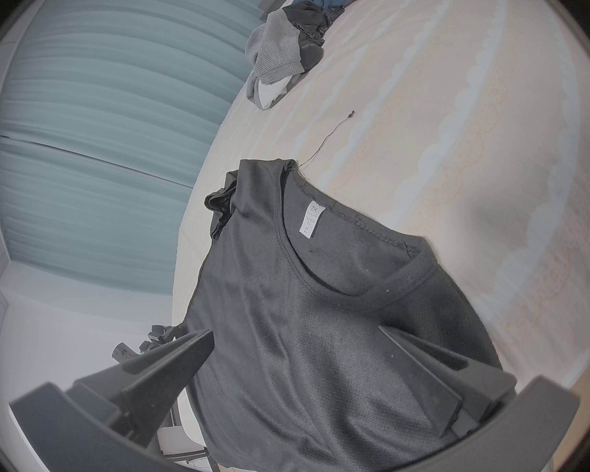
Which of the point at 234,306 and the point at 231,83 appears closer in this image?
the point at 234,306

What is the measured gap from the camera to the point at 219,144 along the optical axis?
722 millimetres

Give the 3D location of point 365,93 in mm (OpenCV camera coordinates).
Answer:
(73, -147, 148)

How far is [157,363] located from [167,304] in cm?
273.1

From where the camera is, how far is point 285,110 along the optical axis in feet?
0.899

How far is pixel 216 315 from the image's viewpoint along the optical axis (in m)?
0.279

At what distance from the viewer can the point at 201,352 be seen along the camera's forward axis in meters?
0.073

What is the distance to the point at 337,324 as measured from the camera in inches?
4.51

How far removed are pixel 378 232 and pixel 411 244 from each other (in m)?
0.024

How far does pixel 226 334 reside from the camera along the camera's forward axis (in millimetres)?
238

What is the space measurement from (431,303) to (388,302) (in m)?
0.025

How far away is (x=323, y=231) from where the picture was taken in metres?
0.147

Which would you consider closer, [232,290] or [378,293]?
[378,293]

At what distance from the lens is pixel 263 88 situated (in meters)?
0.299

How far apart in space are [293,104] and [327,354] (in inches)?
13.50

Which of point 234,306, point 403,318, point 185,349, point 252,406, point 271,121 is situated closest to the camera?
point 185,349

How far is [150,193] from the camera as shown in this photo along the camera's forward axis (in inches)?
50.45

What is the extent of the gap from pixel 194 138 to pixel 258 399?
63.63 inches

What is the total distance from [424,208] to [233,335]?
0.260 metres

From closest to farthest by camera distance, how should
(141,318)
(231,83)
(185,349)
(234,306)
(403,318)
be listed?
(185,349)
(403,318)
(234,306)
(231,83)
(141,318)

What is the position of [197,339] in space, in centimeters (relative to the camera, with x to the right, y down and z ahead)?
(-4.8, 5.1, 7.2)

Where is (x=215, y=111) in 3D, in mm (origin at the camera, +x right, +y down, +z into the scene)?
(-615, -981, 1145)

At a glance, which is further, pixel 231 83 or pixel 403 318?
pixel 231 83
